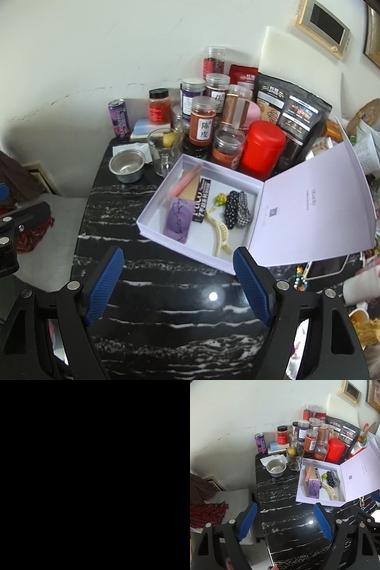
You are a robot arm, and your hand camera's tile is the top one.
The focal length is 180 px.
3D dist the spot at pixel 244,335 to the spot at pixel 318,189 (inches) ... 12
estimated depth of the spot at pixel 165,105 (inches) ... 19
true distance the spot at pixel 189,57 to the spot at pixel 202,239 (inches) ... 20
range the spot at pixel 167,98 to the spot at pixel 165,105 (inches) ... 1
camera-to-spot at pixel 318,189 distance (inches) ... 10
the spot at pixel 189,57 depth (inches) ... 17
measured depth of the spot at pixel 244,335 (inches) ... 10
the spot at pixel 28,152 distance from lens (inches) ... 24
